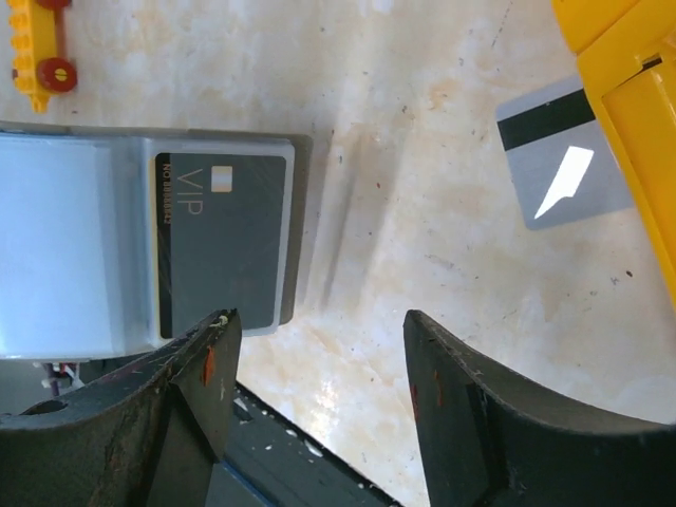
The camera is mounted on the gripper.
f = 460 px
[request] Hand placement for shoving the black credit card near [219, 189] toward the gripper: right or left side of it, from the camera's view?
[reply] Left
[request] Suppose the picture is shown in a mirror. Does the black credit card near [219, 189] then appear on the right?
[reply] Yes
